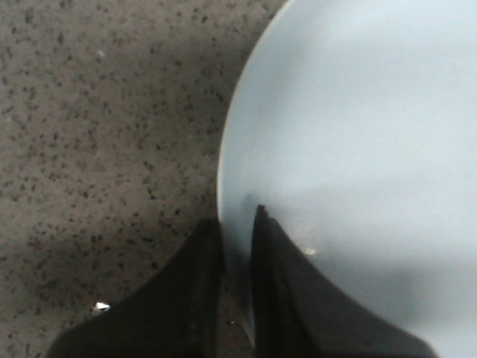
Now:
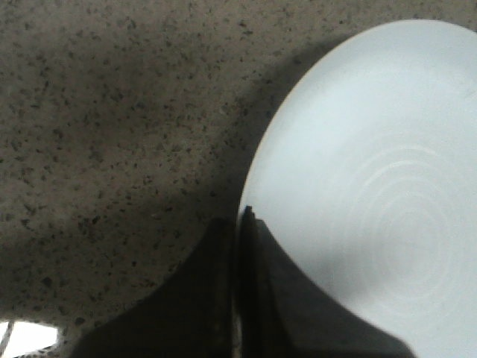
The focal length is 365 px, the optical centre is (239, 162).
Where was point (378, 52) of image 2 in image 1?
out of view
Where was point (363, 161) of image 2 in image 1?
out of view
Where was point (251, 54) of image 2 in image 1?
out of view
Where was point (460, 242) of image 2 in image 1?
out of view
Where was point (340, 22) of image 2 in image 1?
out of view
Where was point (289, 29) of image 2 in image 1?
out of view
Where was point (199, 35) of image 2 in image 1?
out of view
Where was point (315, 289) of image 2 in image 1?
on the gripper
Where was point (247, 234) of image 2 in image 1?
on the gripper
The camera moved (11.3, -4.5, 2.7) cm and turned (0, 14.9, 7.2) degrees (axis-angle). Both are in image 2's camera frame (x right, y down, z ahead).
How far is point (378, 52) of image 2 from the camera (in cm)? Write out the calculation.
Match in image 1: out of view, so can't triangulate
Depth by eye: about 16.2 cm
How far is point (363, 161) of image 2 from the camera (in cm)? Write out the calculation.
Match in image 1: out of view, so can't triangulate
Depth by eye: about 16.8 cm
